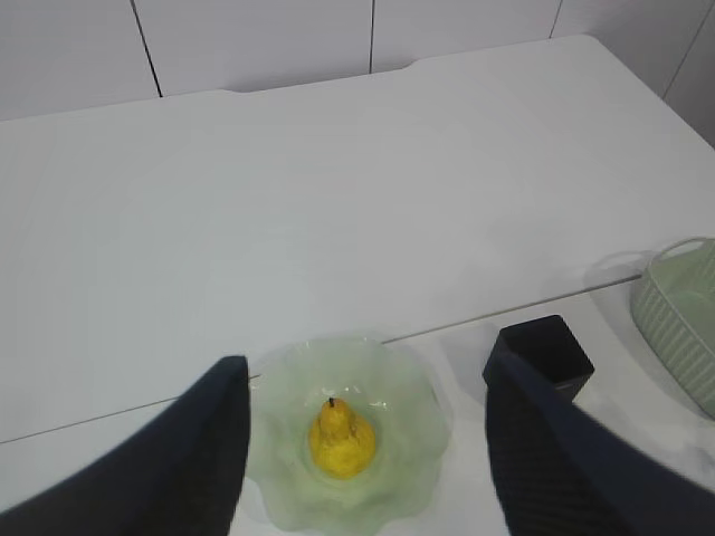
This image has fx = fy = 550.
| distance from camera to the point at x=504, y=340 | 23.4 inches |
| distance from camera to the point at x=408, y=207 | 33.8 inches |
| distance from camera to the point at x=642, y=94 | 41.8 inches |
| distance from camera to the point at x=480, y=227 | 32.9 inches |
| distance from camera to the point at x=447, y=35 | 43.2 inches |
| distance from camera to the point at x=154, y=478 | 2.9 inches |
